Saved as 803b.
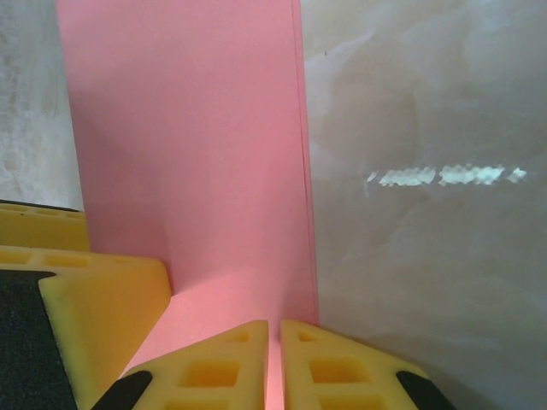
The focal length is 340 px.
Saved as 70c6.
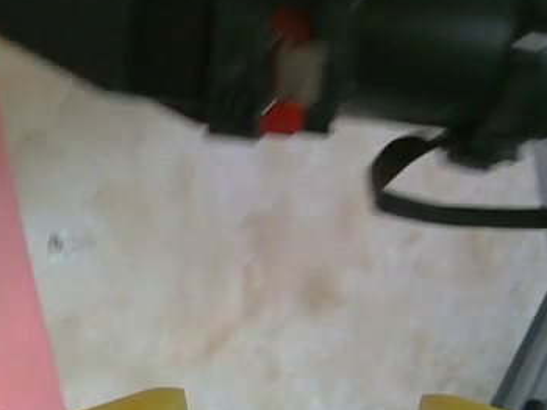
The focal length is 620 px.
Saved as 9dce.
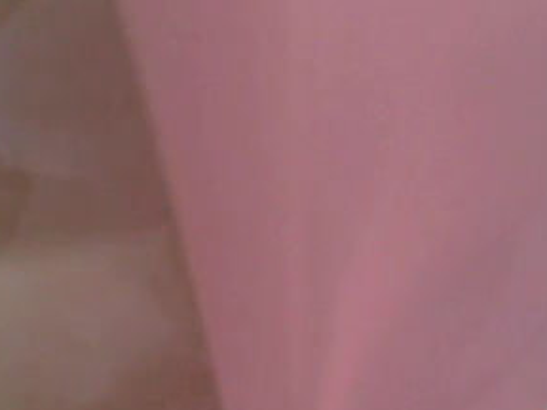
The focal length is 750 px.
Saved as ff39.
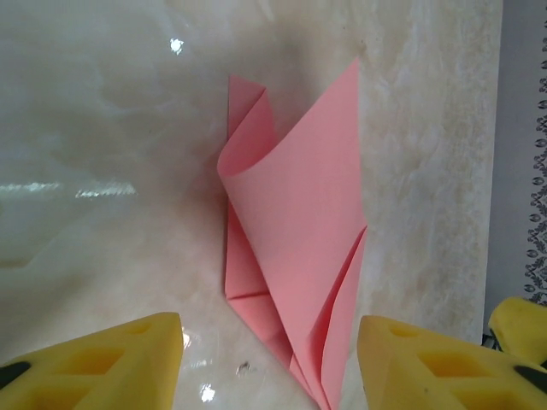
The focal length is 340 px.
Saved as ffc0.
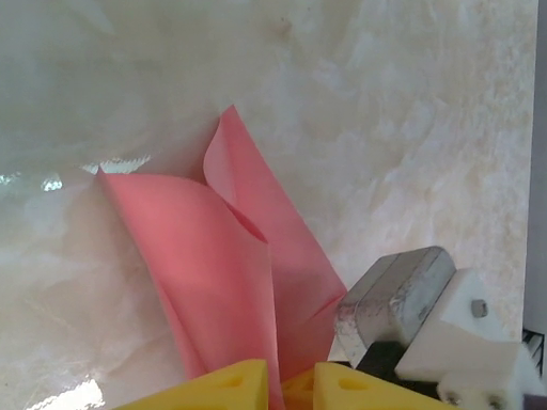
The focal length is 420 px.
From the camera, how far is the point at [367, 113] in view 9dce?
The image puts the point at [367, 113] in view 9dce at a depth of 14.7 centimeters.
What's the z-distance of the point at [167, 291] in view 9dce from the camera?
Measured from the camera, the point at [167, 291] in view 9dce is 13.5 centimeters away.
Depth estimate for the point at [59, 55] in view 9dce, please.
The distance between the camera and the point at [59, 55] in view 9dce comes out to 11.0 centimeters.
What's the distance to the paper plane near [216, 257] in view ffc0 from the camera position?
Seen from the camera, the paper plane near [216, 257] in view ffc0 lies at a depth of 15.3 centimeters.
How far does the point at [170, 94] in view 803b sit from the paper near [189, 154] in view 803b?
Between the paper near [189, 154] in view 803b and the point at [170, 94] in view 803b, the distance is 1.9 centimeters.
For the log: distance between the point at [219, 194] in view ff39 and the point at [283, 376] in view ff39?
The Euclidean distance from the point at [219, 194] in view ff39 to the point at [283, 376] in view ff39 measures 10.6 centimeters.
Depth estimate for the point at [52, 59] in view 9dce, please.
The estimated depth of the point at [52, 59] in view 9dce from the camera is 11.0 centimeters.
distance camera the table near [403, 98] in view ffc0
The table near [403, 98] in view ffc0 lies at roughly 26.9 centimeters from the camera.
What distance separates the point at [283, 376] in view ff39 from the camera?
Measured from the camera, the point at [283, 376] in view ff39 is 17.7 centimeters away.
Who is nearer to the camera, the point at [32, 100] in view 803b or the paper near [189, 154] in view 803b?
Comparing the point at [32, 100] in view 803b with the paper near [189, 154] in view 803b, the nearer to the camera is the paper near [189, 154] in view 803b.
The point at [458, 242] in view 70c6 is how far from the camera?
The point at [458, 242] in view 70c6 sits 37.7 centimeters from the camera.
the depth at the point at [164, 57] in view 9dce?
The range from the camera to the point at [164, 57] in view 9dce is 11.9 centimeters.
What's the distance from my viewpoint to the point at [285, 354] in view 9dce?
The point at [285, 354] in view 9dce appears at a camera distance of 15.9 centimeters.
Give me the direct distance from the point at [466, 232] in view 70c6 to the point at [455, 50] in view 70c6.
The point at [455, 50] in view 70c6 lies at a distance from the point at [466, 232] in view 70c6 of about 29.8 centimeters.
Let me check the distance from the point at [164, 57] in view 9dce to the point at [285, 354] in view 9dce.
The point at [164, 57] in view 9dce and the point at [285, 354] in view 9dce sit about 7.0 centimeters from each other.
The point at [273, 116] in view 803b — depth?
The distance from the camera to the point at [273, 116] in view 803b is 8.6 centimeters.
